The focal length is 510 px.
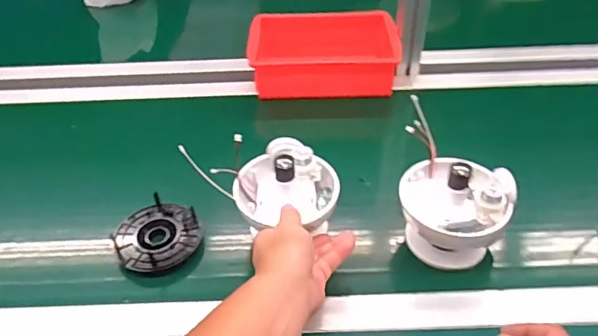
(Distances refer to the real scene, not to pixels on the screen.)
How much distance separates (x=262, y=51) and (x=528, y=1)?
925mm

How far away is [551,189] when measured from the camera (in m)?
1.070

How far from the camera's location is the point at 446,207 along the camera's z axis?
54.5 centimetres

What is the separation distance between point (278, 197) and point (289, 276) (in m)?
0.145

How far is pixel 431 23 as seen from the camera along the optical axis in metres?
1.563

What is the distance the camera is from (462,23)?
1544 millimetres

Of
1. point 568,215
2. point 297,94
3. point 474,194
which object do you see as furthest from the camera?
point 568,215

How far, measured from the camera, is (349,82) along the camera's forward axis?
806 mm

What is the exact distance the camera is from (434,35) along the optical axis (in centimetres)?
159.8

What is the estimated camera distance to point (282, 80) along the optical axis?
2.643 feet

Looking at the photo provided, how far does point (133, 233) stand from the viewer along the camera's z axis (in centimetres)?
60.4

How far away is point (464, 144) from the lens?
113.5 centimetres

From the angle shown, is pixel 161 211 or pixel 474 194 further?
pixel 161 211

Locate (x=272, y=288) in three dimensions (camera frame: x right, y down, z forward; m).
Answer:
(-0.022, 0.100, 0.418)

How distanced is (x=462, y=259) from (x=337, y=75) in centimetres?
35.9

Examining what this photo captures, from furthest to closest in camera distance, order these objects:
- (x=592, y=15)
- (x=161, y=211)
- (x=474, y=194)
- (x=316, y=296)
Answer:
(x=592, y=15) > (x=161, y=211) > (x=474, y=194) > (x=316, y=296)

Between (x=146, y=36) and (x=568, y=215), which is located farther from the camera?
(x=146, y=36)

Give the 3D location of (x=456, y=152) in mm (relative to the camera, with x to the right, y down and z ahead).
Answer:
(358, -35, 1150)

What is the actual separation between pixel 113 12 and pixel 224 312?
0.958 meters

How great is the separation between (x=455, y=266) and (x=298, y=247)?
22.7 cm

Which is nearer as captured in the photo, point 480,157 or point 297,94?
point 297,94

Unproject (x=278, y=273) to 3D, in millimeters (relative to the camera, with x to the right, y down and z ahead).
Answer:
(-18, 90, 429)

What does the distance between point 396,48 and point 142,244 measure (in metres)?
0.479
